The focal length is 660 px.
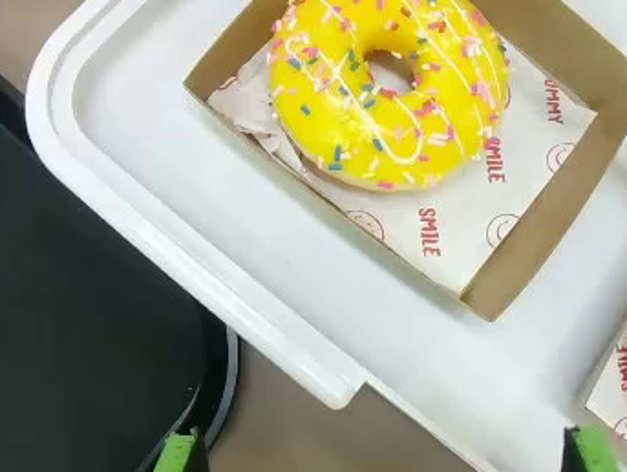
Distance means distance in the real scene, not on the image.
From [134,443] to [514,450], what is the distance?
149 mm

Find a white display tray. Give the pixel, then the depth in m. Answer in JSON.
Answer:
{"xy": [139, 101], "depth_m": 0.255}

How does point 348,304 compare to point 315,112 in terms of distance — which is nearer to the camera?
point 315,112

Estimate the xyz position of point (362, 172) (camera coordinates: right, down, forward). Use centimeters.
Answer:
(1.7, -2.2, 23.2)

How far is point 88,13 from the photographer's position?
24.3cm

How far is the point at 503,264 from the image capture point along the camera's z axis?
9.57 inches

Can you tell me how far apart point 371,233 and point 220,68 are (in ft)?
0.28

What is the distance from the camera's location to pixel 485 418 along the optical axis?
0.808 ft

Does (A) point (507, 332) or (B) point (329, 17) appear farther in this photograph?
(A) point (507, 332)

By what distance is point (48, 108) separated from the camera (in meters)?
0.24

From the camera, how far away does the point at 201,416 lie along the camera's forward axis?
23.8cm

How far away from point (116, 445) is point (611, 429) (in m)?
0.20

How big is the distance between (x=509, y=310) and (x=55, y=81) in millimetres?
202

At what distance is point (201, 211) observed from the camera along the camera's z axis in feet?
0.83

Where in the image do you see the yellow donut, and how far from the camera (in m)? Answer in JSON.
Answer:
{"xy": [392, 74], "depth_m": 0.256}

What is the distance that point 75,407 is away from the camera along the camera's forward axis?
0.24 m

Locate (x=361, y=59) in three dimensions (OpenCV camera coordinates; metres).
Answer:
(0.017, -0.065, 0.236)

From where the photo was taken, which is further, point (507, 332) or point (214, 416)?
point (507, 332)

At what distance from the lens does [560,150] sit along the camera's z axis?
265 millimetres
